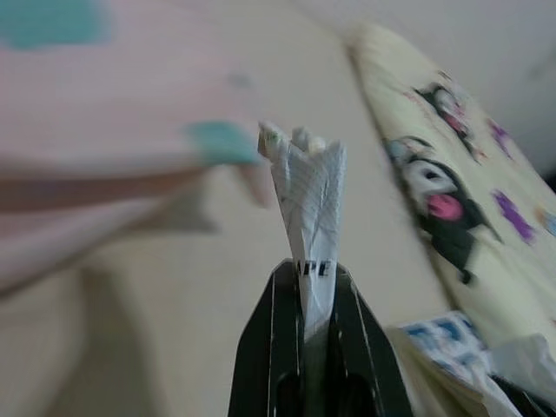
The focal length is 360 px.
**Question:** Between the white wrapper @ (307, 195) and the spot at (493, 367), what's closest to the camera? Reply in plain English.
**Answer:** Of the white wrapper @ (307, 195) and the spot at (493, 367), the one in front from the camera's view is the white wrapper @ (307, 195).

**Question:** Which one's nearer, the spot at (347, 286) or the spot at (539, 201)? Reply in plain English.
**Answer:** Between the spot at (347, 286) and the spot at (539, 201), the lens is nearest to the spot at (347, 286).

**Question:** Report the depth difference of the spot at (128, 258) with respect to the spot at (276, 294). Reply in plain English.
**Answer:** In this image, the spot at (128, 258) is behind the spot at (276, 294) by roughly 0.117 meters.

**Question:** Relative to the camera, is the spot at (374, 344) farther off than the spot at (387, 175)? Write 1 for yes and 0 for no.
**Answer:** 0

